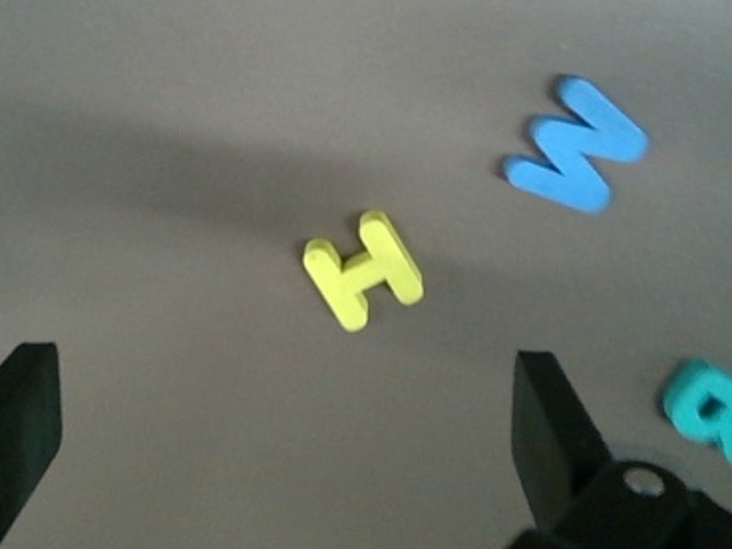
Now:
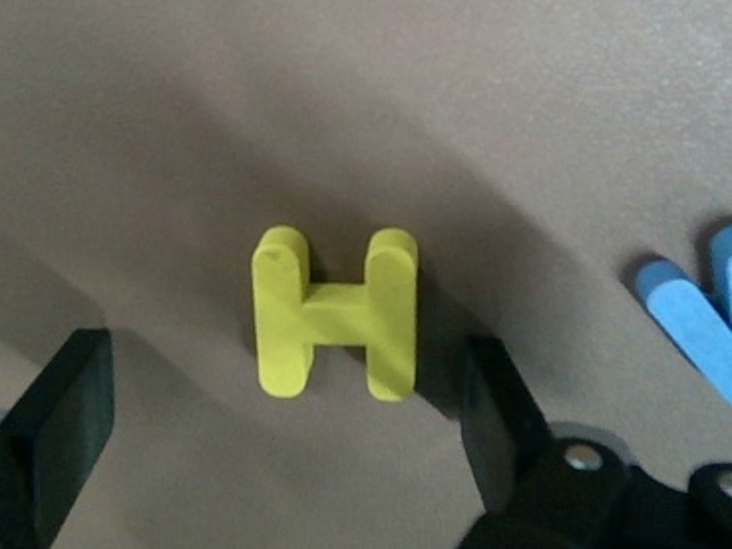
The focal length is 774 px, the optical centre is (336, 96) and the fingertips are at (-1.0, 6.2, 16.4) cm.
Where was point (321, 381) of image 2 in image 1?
[376, 312]
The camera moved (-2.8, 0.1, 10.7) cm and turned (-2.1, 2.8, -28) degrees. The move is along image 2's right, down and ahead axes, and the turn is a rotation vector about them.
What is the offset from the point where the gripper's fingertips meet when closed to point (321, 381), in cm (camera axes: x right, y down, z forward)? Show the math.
Match in image 1: (376, 312)
Lens distortion: small
Without the rotation = (376, 312) rotated by (2.1, -2.8, 28) degrees = (241, 268)
Disparity in y = 268 - 381 = -113 px
Pixels from centre = 268 - 96 = 172 px
Depth = (focal length * move down - pixels from centre * move ahead) / disparity = (774 * 0.1 - 172 * 10.7) / (-113) = (77.4 - 1840.4) / (-113) = -1763 / (-113) = 15.6 cm
Right of the camera = (x - centre x) * depth / focal length = (321 - 336) * 15.6 / 774 = -0.3 cm
Down from the camera = (y - centre y) * depth / focal length = (381 - 96) * 15.6 / 774 = 5.7 cm
From the fingertips = (right, down, depth) - fingertips = (-0.3, 5.7, 15.6) - (-1.0, 6.2, 16.4) = (0.7, -0.5, -0.8) cm
Between the fingers? yes
